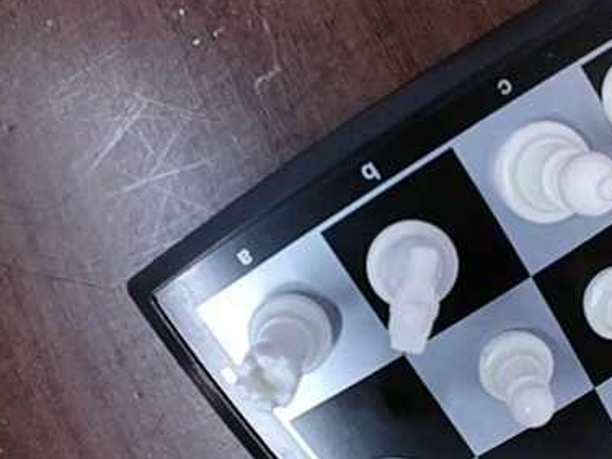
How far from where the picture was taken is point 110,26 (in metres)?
0.130

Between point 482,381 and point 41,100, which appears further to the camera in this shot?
point 41,100

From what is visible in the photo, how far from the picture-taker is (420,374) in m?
0.115

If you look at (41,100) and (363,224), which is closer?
(363,224)

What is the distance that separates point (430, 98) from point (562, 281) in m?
0.047

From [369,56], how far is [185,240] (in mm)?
58

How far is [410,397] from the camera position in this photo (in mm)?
116

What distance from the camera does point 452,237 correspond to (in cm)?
10.8

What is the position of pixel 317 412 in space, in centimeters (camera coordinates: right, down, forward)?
(0.2, 4.1, 12.0)

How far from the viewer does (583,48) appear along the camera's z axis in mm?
97

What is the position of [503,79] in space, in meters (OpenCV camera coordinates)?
(0.038, -0.030, 0.101)

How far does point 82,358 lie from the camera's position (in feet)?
0.484

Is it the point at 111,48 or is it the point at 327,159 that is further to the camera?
the point at 111,48

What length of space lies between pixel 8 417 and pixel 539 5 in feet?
0.618

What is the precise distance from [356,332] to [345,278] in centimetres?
1.2

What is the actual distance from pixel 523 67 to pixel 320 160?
4.5 centimetres

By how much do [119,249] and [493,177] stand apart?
9.3 cm

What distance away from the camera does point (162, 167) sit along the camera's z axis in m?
0.134

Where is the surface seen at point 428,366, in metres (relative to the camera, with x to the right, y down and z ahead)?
(0.026, 0.029, 0.114)

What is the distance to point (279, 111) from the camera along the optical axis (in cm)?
12.6

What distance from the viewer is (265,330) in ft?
0.353
